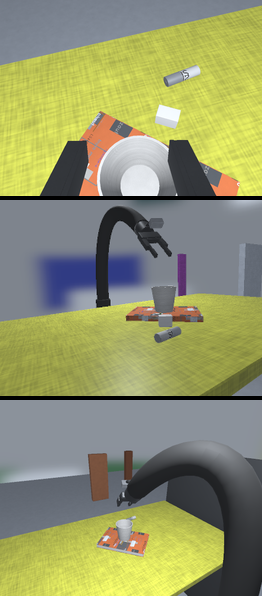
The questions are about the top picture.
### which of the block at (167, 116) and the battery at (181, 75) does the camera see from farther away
the battery

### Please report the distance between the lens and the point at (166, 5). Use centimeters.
172.5 cm

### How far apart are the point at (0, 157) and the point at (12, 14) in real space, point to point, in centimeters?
188.6 cm

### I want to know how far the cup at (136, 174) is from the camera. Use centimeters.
27.6 cm

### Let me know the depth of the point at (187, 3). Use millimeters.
1724 mm

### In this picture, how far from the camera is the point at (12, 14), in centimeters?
176.7 cm

